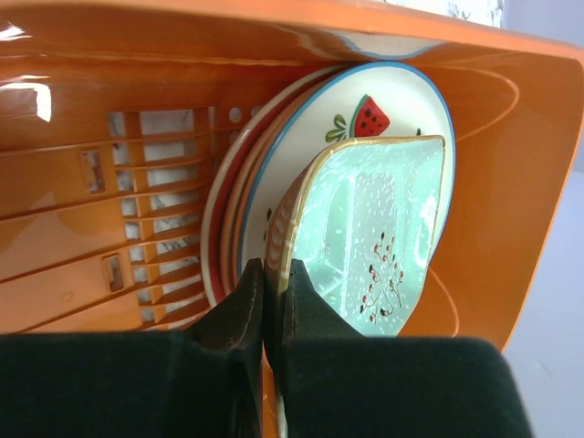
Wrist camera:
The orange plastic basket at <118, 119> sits 19.2 cm from the camera.
